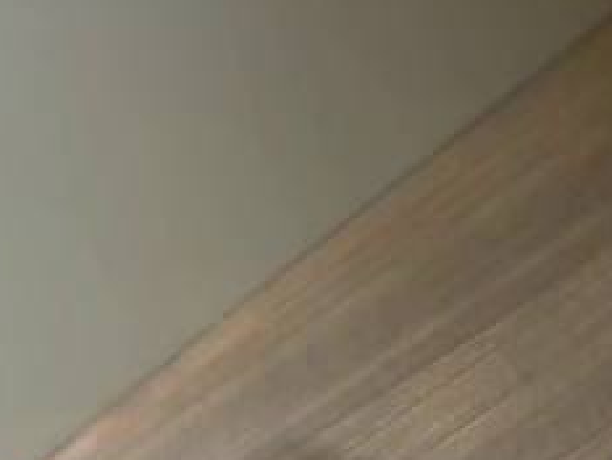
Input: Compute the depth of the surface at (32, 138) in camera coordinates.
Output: around 450 millimetres
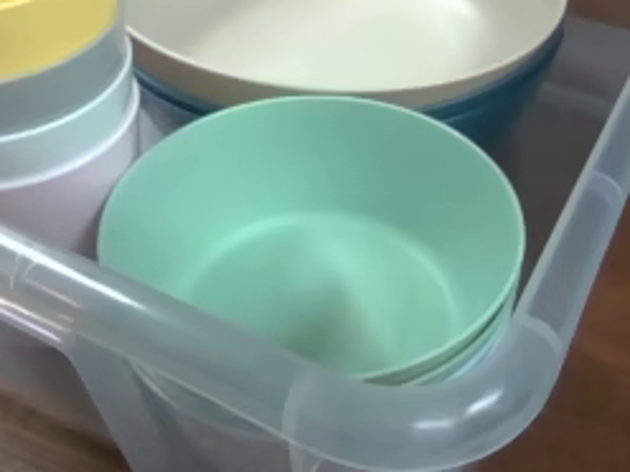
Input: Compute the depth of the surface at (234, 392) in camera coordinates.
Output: around 128 millimetres
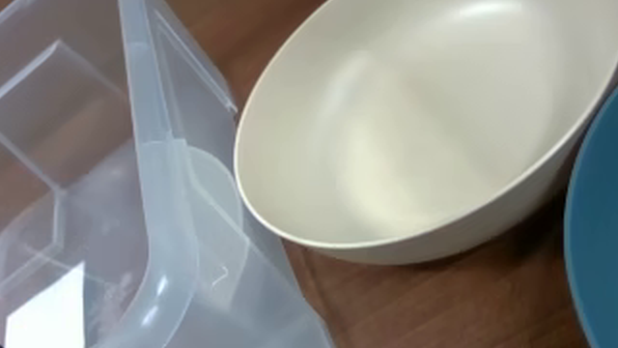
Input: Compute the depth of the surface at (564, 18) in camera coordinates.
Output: around 287 millimetres
